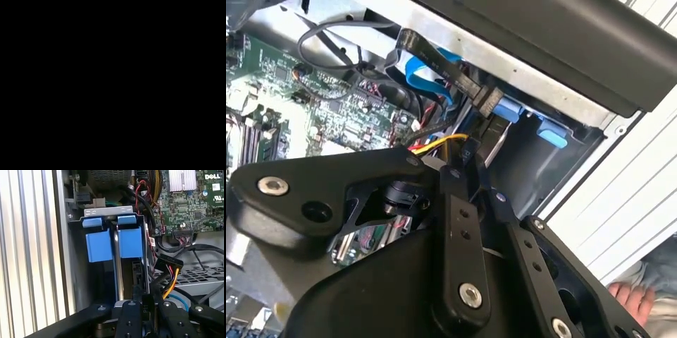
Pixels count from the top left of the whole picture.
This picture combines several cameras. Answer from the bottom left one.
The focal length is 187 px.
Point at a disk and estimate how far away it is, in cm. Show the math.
Location: (130, 243)
Endpoints: (129, 229), (131, 257)
Size in the image = √((131 - 129)² + (257 - 229)²) = 28 px
Physical size ≈ 2.6 cm
Depth = focal length · physical size / size in the image = 187 · 2.6 / 28 = 17.4 cm
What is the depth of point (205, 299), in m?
0.230
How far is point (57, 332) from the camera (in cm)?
8.6
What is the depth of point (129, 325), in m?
0.092
